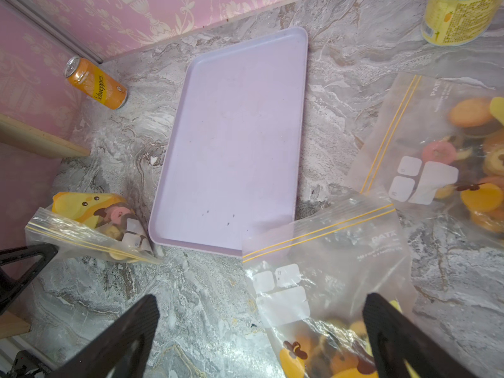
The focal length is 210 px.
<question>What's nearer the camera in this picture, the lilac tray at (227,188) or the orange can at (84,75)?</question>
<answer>The lilac tray</answer>
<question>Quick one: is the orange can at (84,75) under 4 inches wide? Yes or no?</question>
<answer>Yes</answer>
